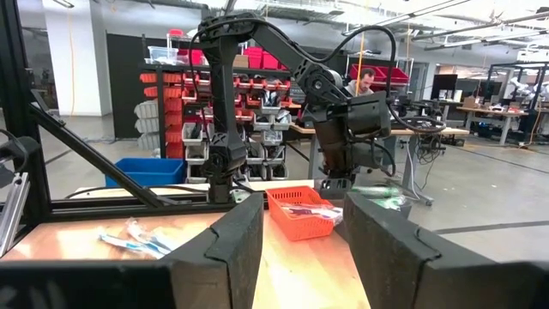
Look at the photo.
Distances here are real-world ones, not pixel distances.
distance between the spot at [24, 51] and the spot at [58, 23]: 5.37 meters
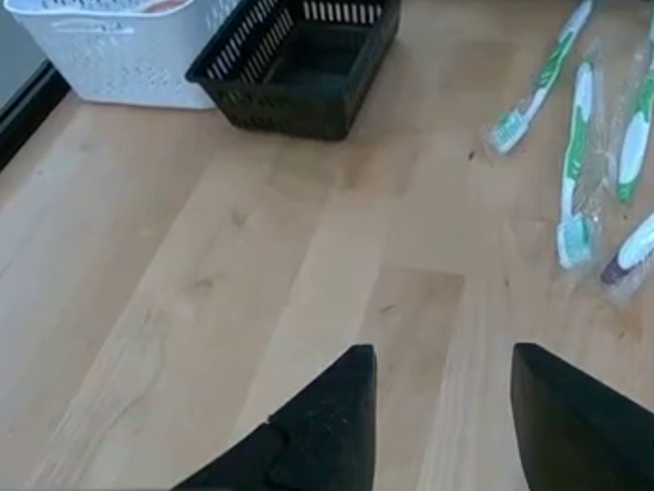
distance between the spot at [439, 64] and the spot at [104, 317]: 0.28 meters
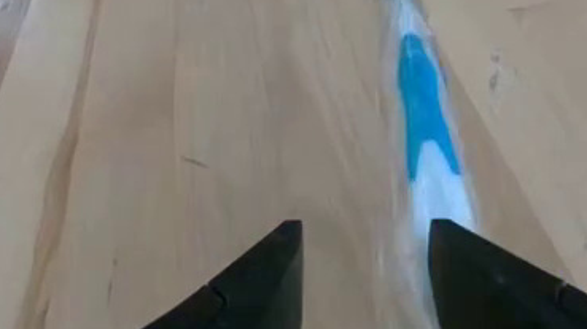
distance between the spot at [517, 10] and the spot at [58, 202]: 0.25 meters
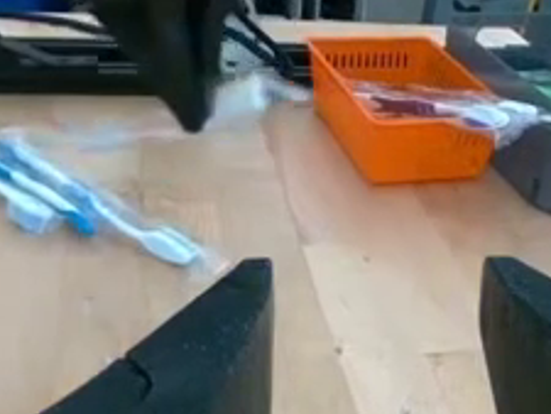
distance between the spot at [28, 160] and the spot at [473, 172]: 0.31 meters
